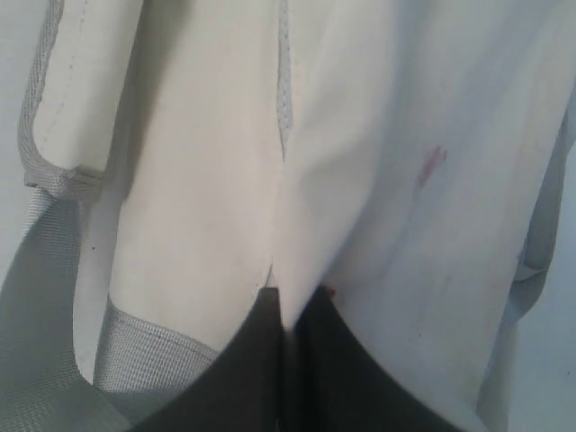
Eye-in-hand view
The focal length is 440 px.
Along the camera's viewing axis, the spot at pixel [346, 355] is 0.08 m out.
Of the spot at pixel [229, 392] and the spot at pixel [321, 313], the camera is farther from the spot at pixel [321, 313].
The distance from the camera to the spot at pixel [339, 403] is 0.07 m.
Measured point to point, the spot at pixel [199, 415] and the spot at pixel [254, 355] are 0.02 m apart.
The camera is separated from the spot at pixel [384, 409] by 0.07 m.
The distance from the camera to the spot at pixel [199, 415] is 0.06 m.
